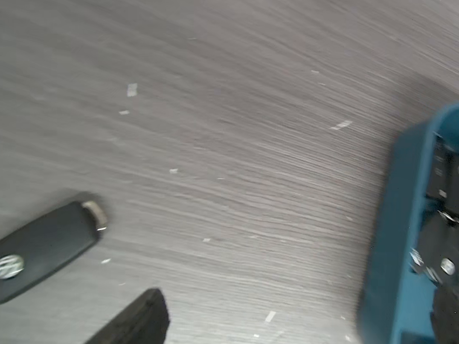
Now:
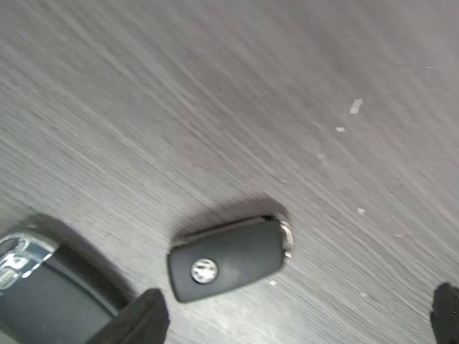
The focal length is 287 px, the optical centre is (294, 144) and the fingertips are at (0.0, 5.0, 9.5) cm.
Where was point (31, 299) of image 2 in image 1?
out of view
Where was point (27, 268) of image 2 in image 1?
out of view
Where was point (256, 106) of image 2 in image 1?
[30, 121]
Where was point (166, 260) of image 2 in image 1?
out of view
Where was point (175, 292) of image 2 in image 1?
out of view
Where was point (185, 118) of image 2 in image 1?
out of view
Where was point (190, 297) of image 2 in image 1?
[4, 296]
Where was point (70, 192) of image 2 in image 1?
out of view
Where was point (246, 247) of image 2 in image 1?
[52, 236]
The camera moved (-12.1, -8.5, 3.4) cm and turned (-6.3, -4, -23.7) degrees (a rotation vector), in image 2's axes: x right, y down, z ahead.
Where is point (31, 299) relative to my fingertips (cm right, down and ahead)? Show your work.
Match in image 1: out of view, so can't triangulate
Estimated depth ≈ 13.3 cm
Right of the camera ≈ -12.2 cm
Down from the camera ≈ 6.8 cm
From the fingertips = (right, down, depth) - fingertips = (-12.2, 6.8, 13.3) - (0.0, 5.0, 9.5) = (-12.2, 1.8, 3.8) cm
Would closing now pinch that exact spot? no
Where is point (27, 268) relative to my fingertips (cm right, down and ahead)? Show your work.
Match in image 1: out of view, so can't triangulate
Estimated depth ≈ 13.2 cm
Right of the camera ≈ -12.3 cm
Down from the camera ≈ 5.4 cm
From the fingertips = (right, down, depth) - fingertips = (-12.3, 5.4, 13.2) - (0.0, 5.0, 9.5) = (-12.3, 0.4, 3.7) cm
Would closing now pinch that exact spot? no
